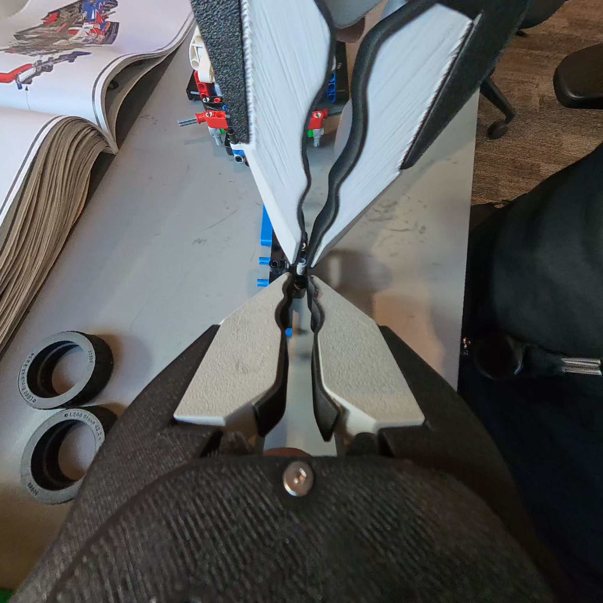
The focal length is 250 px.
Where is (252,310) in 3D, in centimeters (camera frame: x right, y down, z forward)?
(-2.0, 0.4, 10.3)

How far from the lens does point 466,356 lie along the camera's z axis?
19.1cm

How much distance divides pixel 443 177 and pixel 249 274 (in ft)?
0.55

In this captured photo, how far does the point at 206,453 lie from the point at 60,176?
0.709 feet

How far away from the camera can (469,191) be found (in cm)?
19.2

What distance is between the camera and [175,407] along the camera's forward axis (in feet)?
0.22

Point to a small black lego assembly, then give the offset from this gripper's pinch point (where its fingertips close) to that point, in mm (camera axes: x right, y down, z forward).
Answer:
(277, 265), offset (-15, -7, 4)

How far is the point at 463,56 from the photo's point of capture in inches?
2.95

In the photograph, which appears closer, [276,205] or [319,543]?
[319,543]

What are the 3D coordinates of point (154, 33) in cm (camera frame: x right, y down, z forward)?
(-15.1, -27.7, 26.2)

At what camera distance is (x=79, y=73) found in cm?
19.2

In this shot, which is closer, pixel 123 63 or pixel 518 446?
pixel 518 446

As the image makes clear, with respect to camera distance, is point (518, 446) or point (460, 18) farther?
point (518, 446)

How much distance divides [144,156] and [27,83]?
0.304ft

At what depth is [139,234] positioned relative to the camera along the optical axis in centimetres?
18.5

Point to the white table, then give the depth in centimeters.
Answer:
(182, 228), 18.6 centimeters

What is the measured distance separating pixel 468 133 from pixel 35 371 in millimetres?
348

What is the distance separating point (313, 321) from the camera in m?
0.11

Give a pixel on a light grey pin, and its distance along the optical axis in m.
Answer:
(301, 266), 0.141 m

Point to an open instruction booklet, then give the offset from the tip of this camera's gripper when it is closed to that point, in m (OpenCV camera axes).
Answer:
(49, 98), offset (-0.192, -0.140, 0.040)

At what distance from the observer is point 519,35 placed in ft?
4.26
